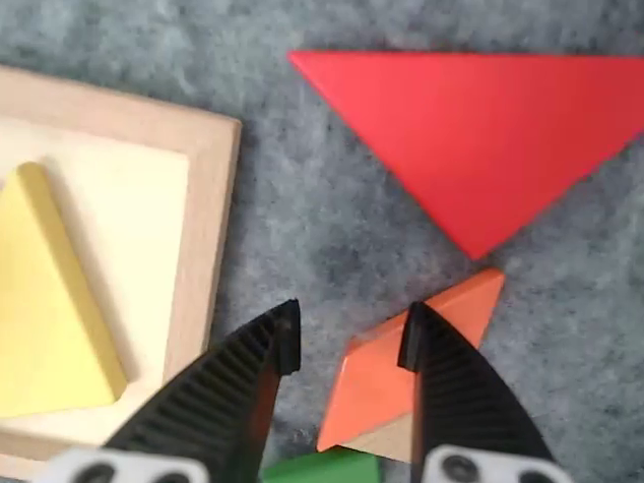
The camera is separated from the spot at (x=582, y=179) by 11.7 cm.
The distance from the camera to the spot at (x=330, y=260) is 12.8 cm.
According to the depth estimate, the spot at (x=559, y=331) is 13.5 cm from the camera.
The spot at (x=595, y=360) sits 13.8 cm from the camera.
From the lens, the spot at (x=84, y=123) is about 10.8 cm away.
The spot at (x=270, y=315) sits 11.7 cm from the camera.
